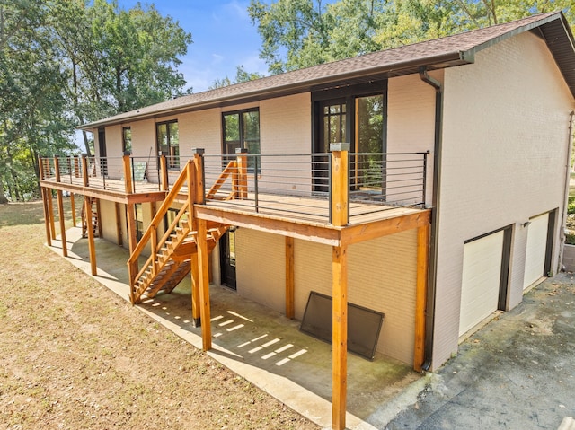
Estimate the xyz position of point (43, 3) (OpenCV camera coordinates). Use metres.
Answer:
(-17.05, -14.82, 26.72)

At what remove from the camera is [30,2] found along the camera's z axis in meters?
25.8

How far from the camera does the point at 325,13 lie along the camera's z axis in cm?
3422

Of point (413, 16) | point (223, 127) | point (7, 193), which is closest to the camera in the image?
point (223, 127)

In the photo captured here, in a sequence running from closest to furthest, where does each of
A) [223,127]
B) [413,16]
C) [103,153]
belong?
[223,127], [103,153], [413,16]

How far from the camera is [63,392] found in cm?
656

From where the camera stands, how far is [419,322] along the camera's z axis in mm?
6926

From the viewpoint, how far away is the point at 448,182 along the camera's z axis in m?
6.82

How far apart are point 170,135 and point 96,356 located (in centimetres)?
809

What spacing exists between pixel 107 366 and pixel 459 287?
7.03 metres

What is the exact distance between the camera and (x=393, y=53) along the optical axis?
8289 millimetres

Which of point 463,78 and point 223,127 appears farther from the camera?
point 223,127

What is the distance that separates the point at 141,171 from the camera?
15.2 meters

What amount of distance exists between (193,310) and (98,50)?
101ft

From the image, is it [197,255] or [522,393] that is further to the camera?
[197,255]

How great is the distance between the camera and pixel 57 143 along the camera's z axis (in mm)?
29422

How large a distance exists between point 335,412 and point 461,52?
531cm

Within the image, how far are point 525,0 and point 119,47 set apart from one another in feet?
93.8

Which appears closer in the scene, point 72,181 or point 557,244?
point 557,244

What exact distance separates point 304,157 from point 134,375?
223 inches

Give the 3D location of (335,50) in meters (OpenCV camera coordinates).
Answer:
(3.72, -12.73, 29.59)

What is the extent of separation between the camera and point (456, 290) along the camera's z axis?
24.4 feet

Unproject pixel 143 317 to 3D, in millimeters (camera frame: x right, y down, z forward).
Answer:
(-3666, 2604, 9719)
